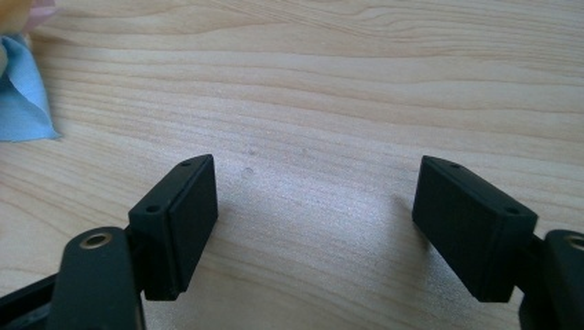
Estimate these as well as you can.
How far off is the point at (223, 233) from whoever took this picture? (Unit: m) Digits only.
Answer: 0.101
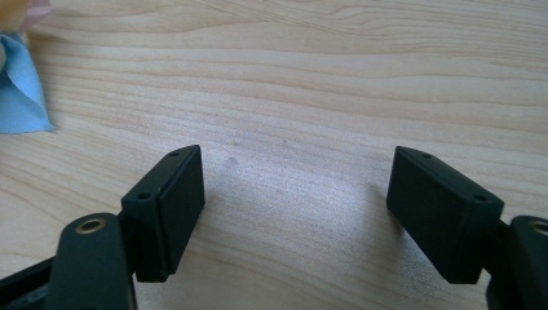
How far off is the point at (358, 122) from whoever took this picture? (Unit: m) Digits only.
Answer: 0.121
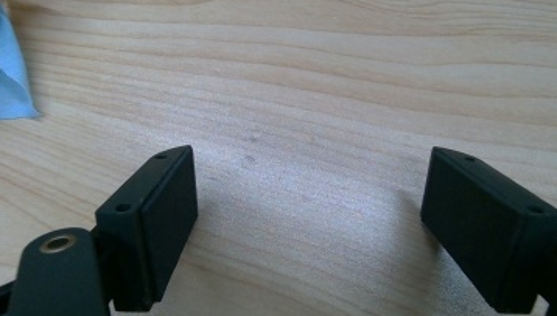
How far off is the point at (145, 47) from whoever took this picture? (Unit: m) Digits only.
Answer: 0.137
